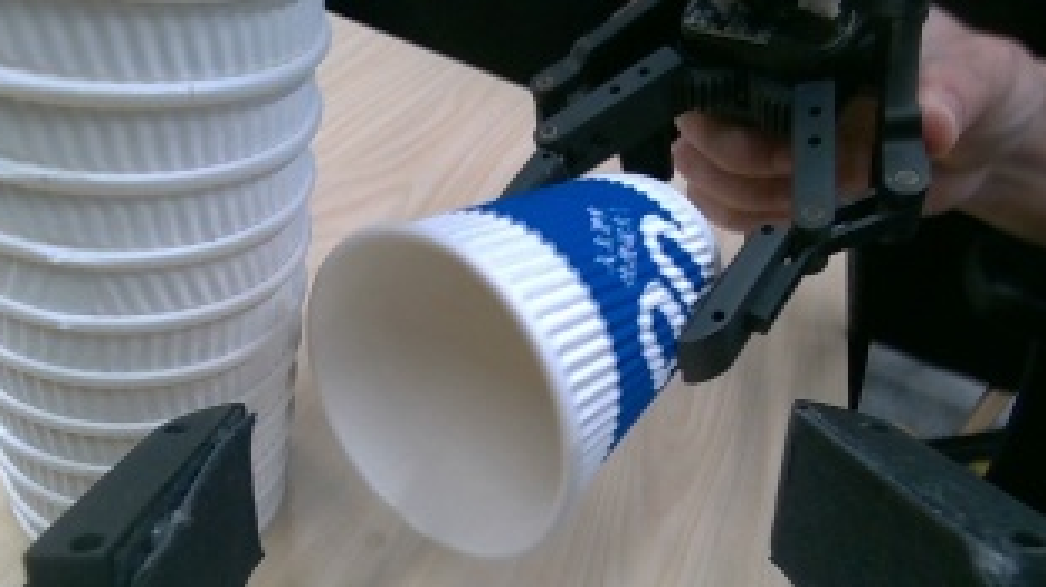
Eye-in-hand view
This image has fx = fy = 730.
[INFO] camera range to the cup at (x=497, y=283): 0.130 m
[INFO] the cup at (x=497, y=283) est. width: 0.087 m
